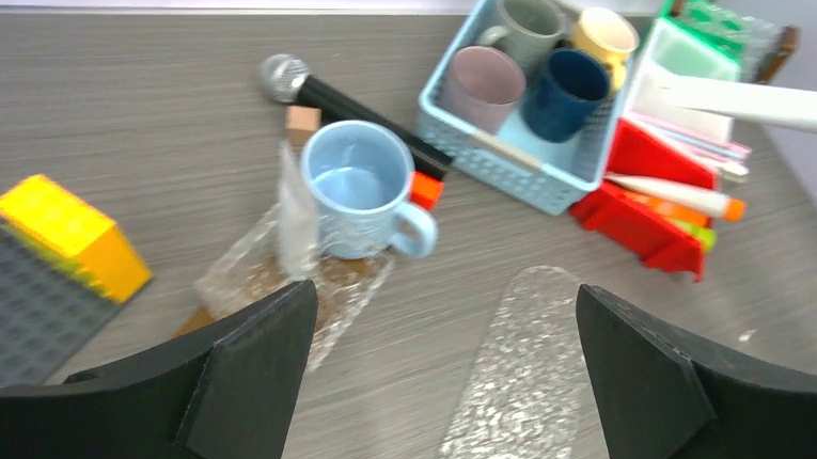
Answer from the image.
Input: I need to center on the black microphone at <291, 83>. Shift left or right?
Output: Left
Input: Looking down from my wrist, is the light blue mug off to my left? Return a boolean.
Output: True
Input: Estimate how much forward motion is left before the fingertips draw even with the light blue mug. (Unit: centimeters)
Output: About 26.3 cm
